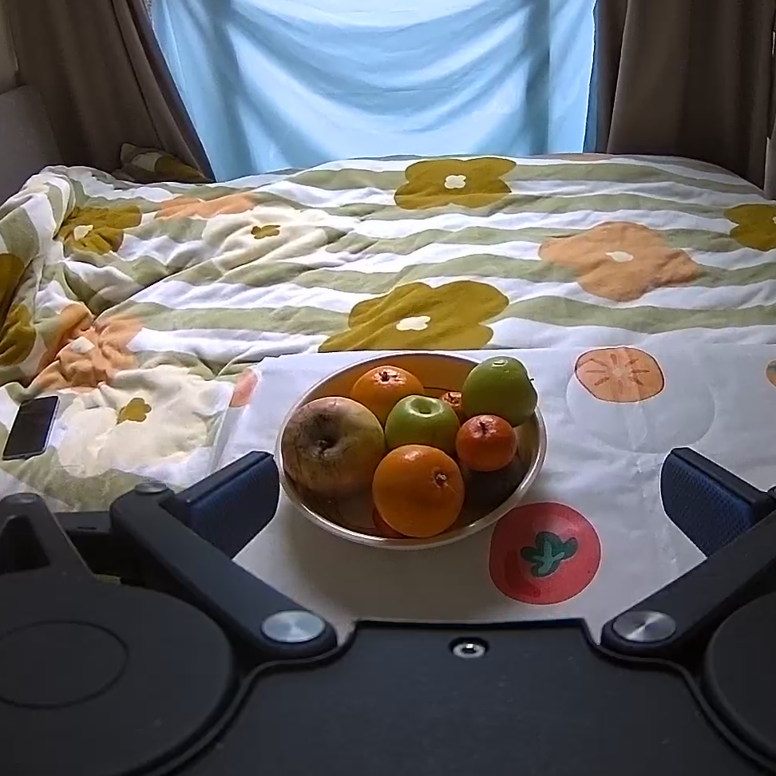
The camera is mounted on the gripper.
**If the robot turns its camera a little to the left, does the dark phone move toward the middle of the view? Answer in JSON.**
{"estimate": "yes"}

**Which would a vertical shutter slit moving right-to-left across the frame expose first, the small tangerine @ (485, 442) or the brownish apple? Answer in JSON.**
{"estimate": "the small tangerine"}

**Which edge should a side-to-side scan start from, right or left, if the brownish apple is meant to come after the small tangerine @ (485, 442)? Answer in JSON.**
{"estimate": "right"}

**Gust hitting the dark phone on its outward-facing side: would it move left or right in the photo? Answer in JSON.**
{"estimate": "right"}

